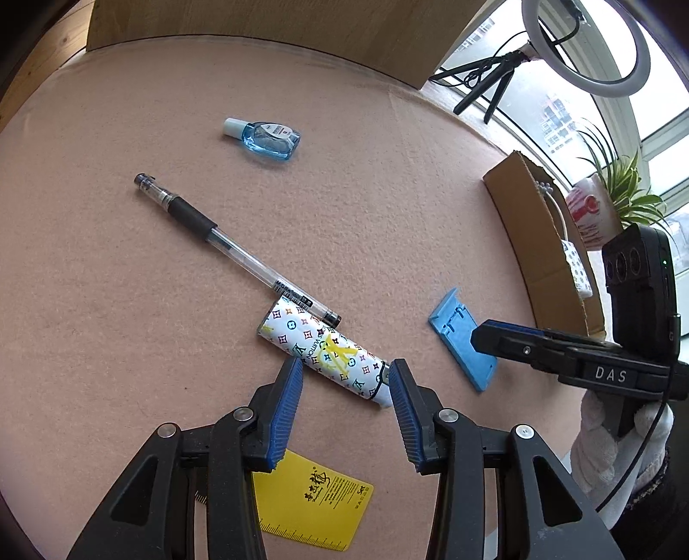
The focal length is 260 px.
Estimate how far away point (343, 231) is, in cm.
16.4
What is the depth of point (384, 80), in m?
0.283
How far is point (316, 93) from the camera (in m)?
0.204
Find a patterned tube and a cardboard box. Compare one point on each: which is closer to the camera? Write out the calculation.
Patterned tube: at (290, 327), depth ~ 12.1 cm
Cardboard box: at (532, 224), depth ~ 23.2 cm
Depths: 12.1 < 23.2
Closer to the camera: patterned tube
